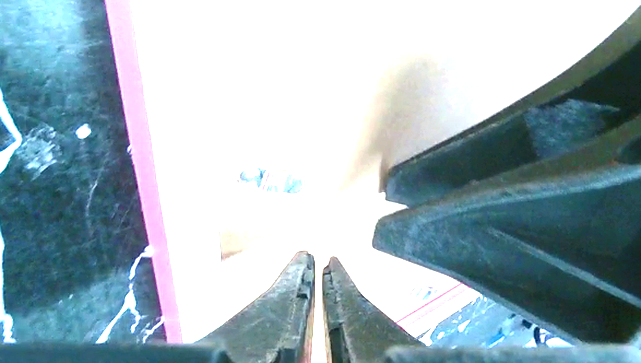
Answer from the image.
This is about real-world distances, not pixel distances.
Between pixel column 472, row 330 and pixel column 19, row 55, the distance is 14.0 in.
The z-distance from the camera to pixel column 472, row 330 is 14.4 in.
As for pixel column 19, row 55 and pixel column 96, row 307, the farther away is pixel column 96, row 307.
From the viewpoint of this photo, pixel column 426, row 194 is 6.8 in away.
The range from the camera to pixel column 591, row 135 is 5.6 in.
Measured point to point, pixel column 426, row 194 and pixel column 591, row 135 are 2.2 in apart.
